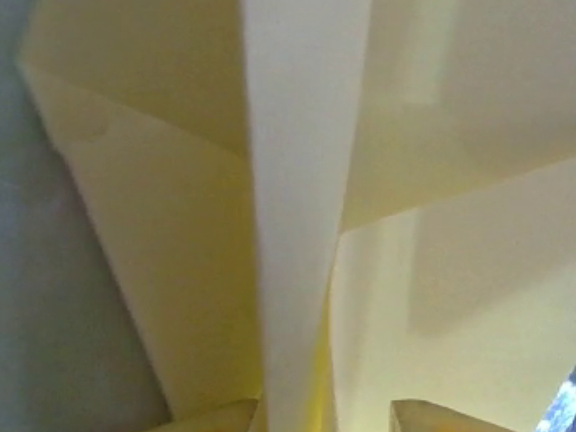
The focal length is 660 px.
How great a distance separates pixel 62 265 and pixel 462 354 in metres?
0.069

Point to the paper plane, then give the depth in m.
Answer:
[456,36], 0.087 m

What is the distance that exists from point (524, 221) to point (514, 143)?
0.013 meters

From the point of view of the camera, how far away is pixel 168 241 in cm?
7.7

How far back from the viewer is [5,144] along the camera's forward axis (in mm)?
64

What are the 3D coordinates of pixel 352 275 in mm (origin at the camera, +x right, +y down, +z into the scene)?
(9, 8, 92)

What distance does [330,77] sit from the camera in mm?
79

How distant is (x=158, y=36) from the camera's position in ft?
0.225

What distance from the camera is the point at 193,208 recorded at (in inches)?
2.99

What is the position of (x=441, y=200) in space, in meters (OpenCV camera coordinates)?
(0.022, -0.002, 0.092)

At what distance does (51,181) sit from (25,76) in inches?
0.43

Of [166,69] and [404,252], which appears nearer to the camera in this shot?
[166,69]

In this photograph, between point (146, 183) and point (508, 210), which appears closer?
point (146, 183)

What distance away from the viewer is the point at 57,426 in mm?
76

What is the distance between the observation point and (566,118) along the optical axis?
3.63 inches

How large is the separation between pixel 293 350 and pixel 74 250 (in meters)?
0.031

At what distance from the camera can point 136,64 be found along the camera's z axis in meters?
0.068
